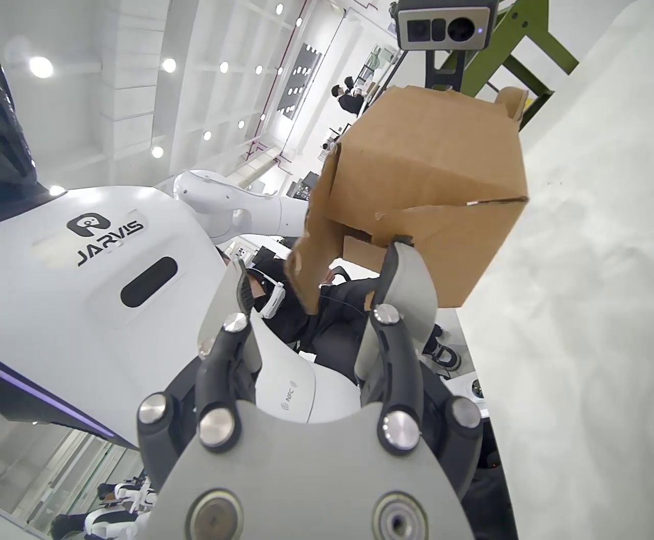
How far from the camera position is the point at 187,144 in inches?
192.74

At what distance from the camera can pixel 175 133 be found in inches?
177.14

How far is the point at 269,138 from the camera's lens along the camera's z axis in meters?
6.637

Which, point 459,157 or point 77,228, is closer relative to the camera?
point 459,157

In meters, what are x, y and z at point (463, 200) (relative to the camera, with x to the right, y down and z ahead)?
(0.066, -0.027, 0.104)

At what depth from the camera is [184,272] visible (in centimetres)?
29.2

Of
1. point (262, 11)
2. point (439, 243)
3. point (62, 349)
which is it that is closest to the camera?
point (439, 243)

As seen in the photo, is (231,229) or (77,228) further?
(231,229)

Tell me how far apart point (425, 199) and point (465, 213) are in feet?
0.059

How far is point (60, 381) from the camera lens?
0.196m

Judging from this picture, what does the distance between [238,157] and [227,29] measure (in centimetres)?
275.8

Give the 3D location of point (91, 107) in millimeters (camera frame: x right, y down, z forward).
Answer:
(-3036, -2129, 3145)

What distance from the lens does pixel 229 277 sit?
10.8 cm

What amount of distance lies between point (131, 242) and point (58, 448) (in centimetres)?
562.1

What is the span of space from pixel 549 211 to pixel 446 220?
1.298ft

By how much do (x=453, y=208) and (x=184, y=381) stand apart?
0.122 metres

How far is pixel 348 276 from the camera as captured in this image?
113.3 centimetres

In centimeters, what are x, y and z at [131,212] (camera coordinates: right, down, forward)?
(-20.0, -5.4, 26.5)

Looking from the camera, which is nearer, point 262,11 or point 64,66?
point 64,66

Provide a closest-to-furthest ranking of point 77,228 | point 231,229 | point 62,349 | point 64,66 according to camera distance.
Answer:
point 62,349 → point 77,228 → point 231,229 → point 64,66

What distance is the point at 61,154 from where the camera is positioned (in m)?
3.114

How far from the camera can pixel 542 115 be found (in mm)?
444

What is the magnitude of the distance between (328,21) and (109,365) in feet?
25.866
